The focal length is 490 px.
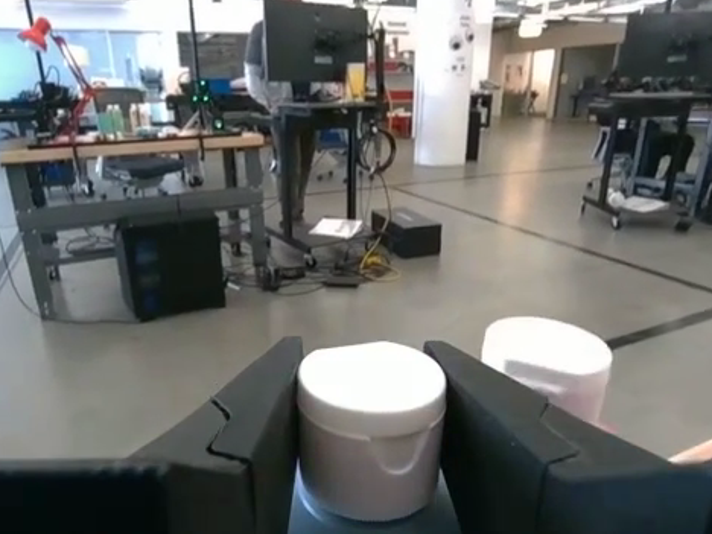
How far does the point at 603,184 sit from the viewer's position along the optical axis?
3972 mm

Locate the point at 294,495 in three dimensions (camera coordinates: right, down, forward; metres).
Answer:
(-0.011, 0.042, 0.089)

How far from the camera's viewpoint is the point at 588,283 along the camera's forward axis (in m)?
2.808

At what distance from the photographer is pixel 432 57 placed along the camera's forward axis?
5482mm

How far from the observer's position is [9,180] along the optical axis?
209.6cm

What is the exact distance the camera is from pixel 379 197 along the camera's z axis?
427.4 centimetres

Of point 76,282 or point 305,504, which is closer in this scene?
point 305,504

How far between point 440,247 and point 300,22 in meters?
1.584

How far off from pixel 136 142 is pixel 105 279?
37.72 inches

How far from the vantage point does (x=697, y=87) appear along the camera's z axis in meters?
3.559

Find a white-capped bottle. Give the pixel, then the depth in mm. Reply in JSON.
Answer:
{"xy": [371, 414], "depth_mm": 77}

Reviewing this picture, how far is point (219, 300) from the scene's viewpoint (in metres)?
2.479

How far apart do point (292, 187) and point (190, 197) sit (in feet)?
2.419

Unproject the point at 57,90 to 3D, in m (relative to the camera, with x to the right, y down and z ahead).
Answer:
(-1.464, -0.864, 2.303)

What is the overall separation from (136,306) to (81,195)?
66.9 centimetres

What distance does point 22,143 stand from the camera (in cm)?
210.3

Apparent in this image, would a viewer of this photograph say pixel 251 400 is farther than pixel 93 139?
No

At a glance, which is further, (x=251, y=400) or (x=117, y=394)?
(x=117, y=394)
